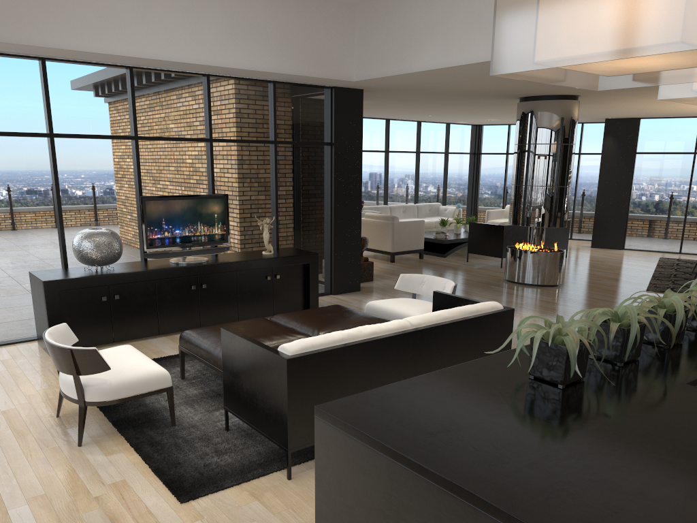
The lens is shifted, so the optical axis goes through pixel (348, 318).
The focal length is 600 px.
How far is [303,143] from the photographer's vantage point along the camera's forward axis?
301 inches

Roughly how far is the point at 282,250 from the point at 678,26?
6.36m

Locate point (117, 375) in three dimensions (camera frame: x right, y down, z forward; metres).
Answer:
(-1.52, 0.37, 3.96)

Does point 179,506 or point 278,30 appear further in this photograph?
point 278,30

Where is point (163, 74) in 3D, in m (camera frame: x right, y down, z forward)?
(-1.99, -2.62, 6.45)

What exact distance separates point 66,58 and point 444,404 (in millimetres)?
5675

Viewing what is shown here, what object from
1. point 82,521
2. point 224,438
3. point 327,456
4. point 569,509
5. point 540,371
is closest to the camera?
point 569,509

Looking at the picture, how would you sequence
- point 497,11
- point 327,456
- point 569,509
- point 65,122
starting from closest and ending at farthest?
point 569,509 → point 497,11 → point 327,456 → point 65,122

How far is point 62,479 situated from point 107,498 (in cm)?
40

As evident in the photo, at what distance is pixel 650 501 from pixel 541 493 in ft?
0.79

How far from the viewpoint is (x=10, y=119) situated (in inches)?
224

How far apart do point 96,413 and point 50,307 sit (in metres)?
1.61

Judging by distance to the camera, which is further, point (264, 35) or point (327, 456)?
point (264, 35)

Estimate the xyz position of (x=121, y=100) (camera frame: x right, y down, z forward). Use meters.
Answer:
(-2.36, -2.27, 6.25)

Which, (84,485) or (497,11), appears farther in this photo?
(84,485)

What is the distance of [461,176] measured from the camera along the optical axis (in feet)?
50.4

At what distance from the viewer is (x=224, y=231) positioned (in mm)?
6741

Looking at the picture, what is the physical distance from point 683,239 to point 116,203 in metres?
11.2

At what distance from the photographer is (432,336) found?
4.04 meters

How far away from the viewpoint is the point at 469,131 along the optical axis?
49.8ft

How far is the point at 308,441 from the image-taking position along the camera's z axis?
355cm

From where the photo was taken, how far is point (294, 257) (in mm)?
7028

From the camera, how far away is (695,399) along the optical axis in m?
1.97
